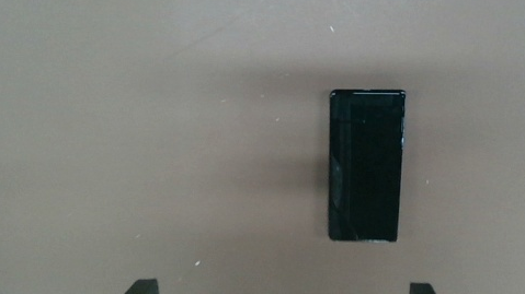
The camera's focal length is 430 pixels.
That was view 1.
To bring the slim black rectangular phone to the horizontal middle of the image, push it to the left.
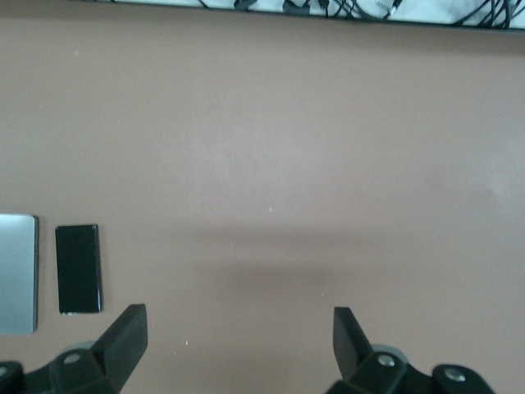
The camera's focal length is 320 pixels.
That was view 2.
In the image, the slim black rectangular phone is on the left.
